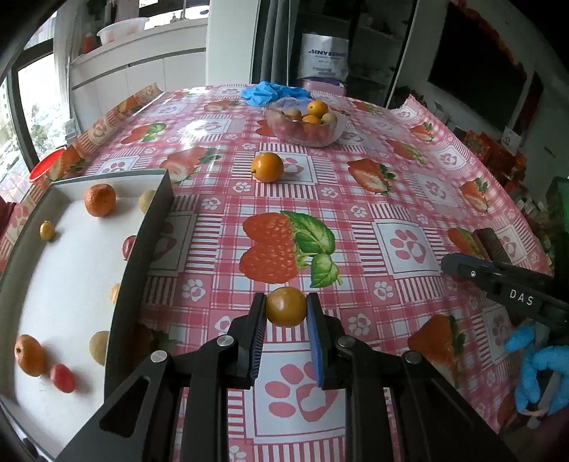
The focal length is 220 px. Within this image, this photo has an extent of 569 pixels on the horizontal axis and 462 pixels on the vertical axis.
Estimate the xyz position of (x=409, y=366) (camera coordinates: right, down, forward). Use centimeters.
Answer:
(4.2, 4.2, 5.8)

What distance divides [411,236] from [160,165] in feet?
1.051

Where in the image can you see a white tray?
(76, 270)

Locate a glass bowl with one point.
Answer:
[306, 137]

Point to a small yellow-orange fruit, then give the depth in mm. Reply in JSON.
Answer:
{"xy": [286, 306], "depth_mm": 109}

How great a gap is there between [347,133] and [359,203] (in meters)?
0.196

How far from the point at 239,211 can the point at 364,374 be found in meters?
0.180

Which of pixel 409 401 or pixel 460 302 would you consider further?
pixel 460 302

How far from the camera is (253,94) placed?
39.4cm

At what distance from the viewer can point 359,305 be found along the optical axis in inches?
6.42

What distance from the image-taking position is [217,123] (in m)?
0.327

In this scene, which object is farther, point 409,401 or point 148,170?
point 148,170

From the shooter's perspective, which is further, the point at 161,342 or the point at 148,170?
the point at 148,170

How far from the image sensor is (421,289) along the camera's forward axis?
0.177 metres

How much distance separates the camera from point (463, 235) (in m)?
0.238

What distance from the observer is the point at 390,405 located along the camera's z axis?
4.12 inches

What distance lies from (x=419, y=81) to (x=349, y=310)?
7.549 feet

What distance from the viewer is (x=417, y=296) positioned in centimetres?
17.3

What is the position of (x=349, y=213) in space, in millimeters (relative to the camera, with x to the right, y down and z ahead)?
(66, -32, 226)

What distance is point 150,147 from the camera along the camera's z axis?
0.269 m
